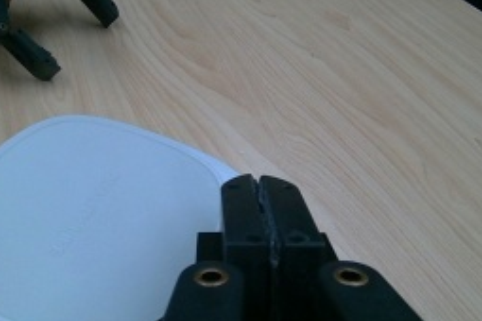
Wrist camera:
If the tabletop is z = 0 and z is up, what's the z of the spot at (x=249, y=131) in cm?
0.0 centimeters.
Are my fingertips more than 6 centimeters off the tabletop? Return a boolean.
True.
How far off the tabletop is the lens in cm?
21.4 centimeters.
